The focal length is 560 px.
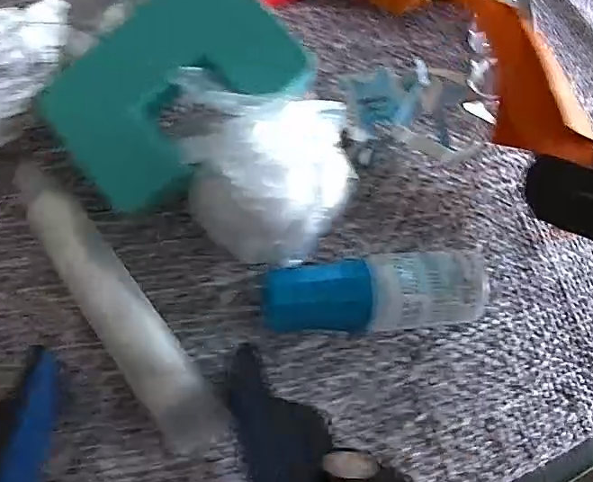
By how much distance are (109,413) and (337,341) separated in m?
0.059

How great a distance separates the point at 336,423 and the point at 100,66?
10.3 cm

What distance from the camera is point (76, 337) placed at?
0.122m

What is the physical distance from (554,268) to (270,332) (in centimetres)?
10.0

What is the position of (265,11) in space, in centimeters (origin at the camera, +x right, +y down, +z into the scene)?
(-0.5, -5.3, 12.2)

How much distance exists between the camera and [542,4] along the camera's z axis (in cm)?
25.5

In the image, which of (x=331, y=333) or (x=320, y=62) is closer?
(x=331, y=333)

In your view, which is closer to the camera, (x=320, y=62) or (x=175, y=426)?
(x=175, y=426)

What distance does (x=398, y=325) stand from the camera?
0.134 metres

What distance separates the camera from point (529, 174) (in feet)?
0.494

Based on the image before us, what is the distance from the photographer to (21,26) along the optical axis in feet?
0.377

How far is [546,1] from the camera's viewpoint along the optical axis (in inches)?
10.12

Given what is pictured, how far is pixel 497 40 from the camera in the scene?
14.7 centimetres

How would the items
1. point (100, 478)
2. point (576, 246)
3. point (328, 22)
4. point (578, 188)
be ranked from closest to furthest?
point (100, 478), point (578, 188), point (576, 246), point (328, 22)

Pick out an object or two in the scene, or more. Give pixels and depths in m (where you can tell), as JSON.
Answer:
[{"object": "teal block", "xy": [118, 105], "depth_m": 0.122}, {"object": "blue-capped bottle", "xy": [371, 287], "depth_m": 0.131}, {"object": "white tube", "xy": [110, 300], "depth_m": 0.123}, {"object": "clear plastic bag ball", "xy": [272, 183]}]

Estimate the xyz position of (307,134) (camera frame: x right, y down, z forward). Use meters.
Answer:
(0.003, -0.023, 0.121)

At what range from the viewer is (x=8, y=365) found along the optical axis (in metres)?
0.114

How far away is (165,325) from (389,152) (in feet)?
0.299
